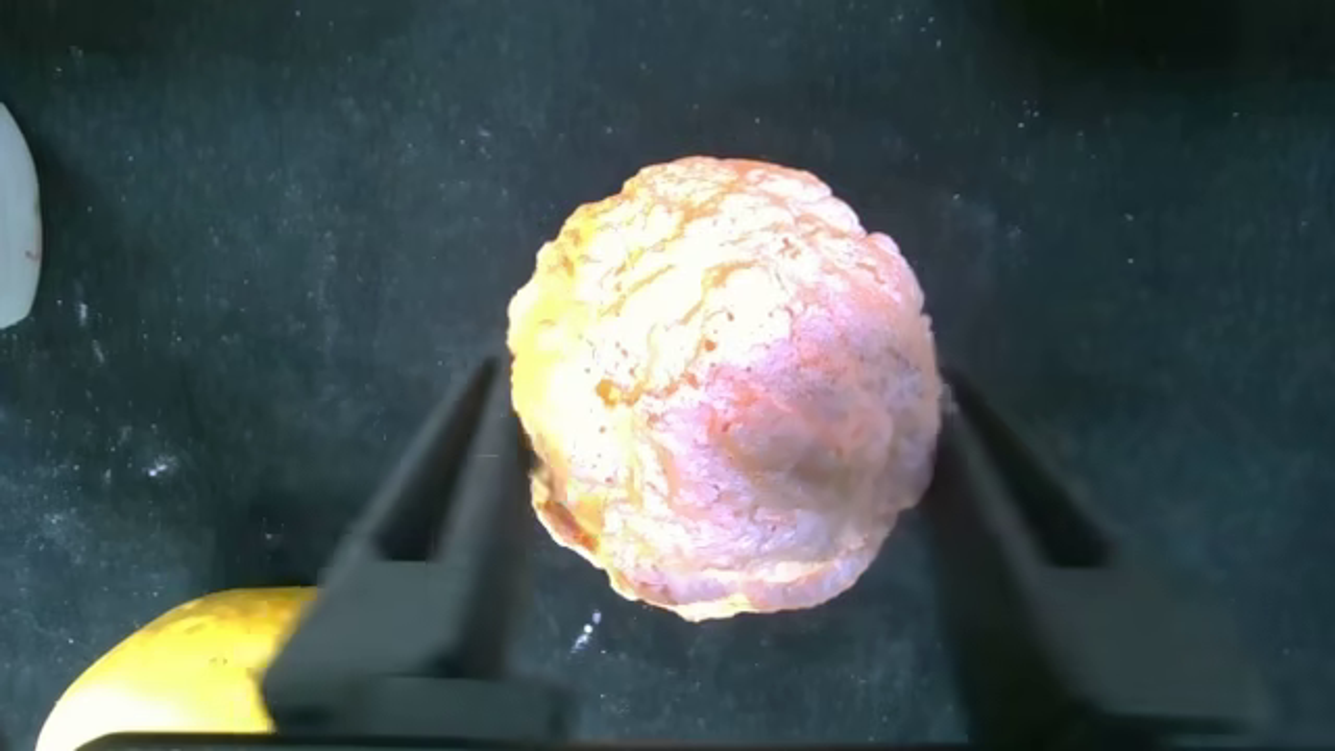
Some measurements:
To grasp the round orange-pink bun near (724,353), what opening width is needed in centimeters?
Answer:
6.1 centimetres
Of the yellow fruit near (174,681) and the round orange-pink bun near (724,353), which sits deeper in the scene?
Answer:
the yellow fruit
